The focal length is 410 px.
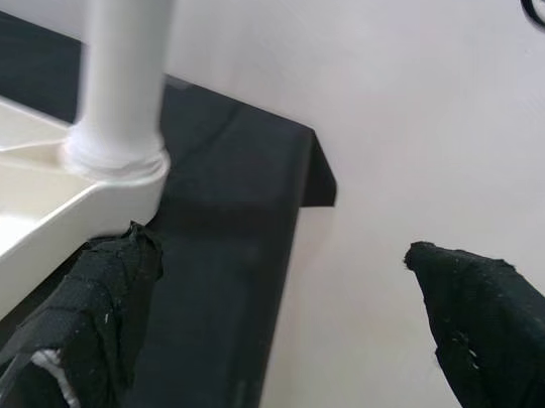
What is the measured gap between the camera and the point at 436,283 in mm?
93

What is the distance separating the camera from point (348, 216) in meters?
0.571

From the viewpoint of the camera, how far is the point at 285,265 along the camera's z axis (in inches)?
11.87

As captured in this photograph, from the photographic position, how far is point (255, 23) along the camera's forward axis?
0.473 m

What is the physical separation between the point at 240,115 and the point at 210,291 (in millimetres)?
284

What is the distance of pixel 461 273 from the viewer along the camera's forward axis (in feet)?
0.274

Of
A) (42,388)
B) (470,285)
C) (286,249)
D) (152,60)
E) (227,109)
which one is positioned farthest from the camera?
(227,109)

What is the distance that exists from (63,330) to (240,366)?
0.173 metres

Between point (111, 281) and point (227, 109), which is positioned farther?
point (227, 109)

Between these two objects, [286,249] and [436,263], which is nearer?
[436,263]

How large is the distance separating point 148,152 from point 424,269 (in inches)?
7.94

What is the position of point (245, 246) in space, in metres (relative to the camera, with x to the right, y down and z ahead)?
(-0.019, 0.031, 0.299)

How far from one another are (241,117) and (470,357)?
431mm

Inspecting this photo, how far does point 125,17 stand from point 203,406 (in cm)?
19.9

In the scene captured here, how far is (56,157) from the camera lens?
245mm

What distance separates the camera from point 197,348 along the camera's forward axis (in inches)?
8.53

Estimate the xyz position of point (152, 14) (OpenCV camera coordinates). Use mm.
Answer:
(-64, -101, 216)

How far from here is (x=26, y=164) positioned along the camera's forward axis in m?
0.237

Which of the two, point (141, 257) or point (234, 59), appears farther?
point (234, 59)

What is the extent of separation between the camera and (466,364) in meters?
0.081

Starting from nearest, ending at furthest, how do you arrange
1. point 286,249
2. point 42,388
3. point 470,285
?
point 42,388
point 470,285
point 286,249

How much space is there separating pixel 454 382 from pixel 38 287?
20.0 cm

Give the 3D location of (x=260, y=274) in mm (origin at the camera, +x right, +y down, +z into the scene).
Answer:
(-8, 48, 279)
